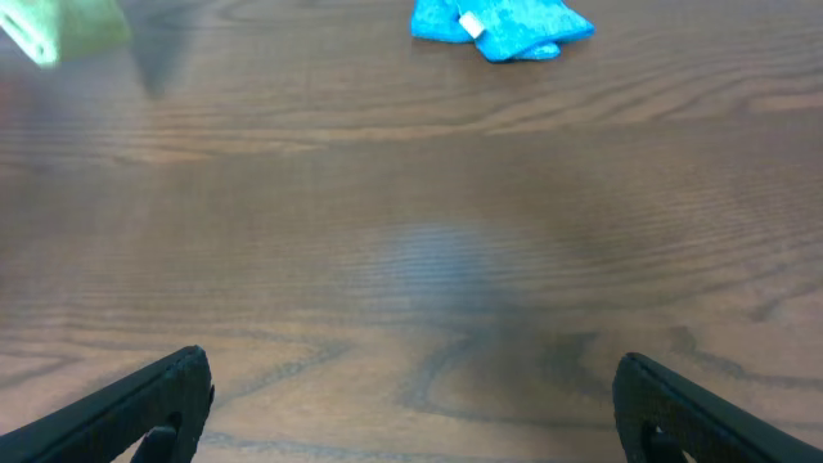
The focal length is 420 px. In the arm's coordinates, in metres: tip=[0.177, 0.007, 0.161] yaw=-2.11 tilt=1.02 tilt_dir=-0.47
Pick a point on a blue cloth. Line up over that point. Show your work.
Blue cloth: at (527, 25)
Going straight down, the gripper lands at: (442, 456)
Offset right in the picture: about 0.096 m
Offset up in the picture: about 0.352 m
Picture right, in the arm's axes = (cos(yaw), sin(yaw)) = (cos(-2.11), sin(-2.11)) = (-0.513, -0.858)
Picture up, in the arm's axes = (-sin(yaw), cos(yaw)) = (0.858, -0.513)
Move = offset right * picture right + offset up * picture up = 0.096 * (-0.513, -0.858) + 0.352 * (0.858, -0.513) = (0.253, -0.263) m
New position = tip + move = (0.177, 0.007) + (0.253, -0.263) = (0.430, -0.256) m
Length of the move = sqrt(0.253^2 + (-0.263)^2) = 0.365 m
Lined up before the move (within 0.02 m)? 0.365 >= 0.02, so no
